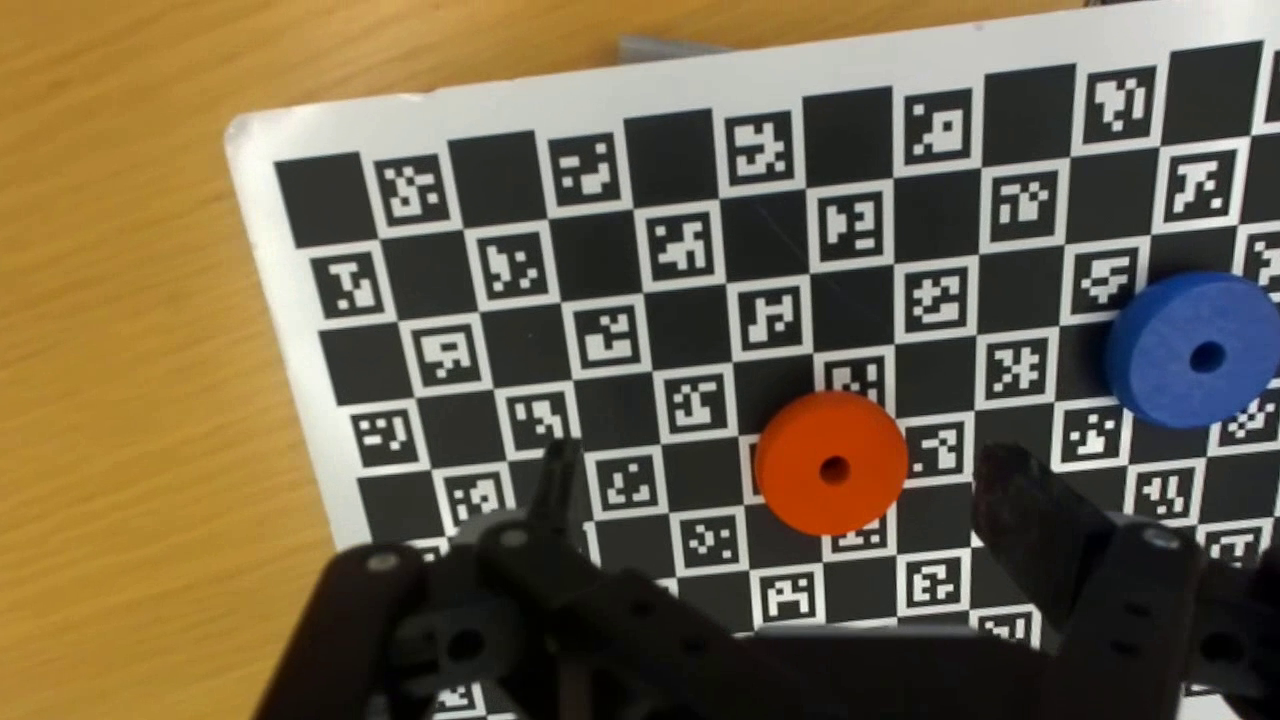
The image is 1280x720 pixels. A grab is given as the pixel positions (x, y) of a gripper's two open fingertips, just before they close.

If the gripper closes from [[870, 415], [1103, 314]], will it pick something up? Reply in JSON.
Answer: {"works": false, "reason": "finger_hits_object"}

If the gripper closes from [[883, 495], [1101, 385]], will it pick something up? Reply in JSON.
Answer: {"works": false, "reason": "finger_hits_object"}

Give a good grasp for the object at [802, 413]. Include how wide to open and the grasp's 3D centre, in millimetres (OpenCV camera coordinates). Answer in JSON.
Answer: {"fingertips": [[723, 507], [933, 401]], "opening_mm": 59, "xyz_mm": [46, 23, 187]}

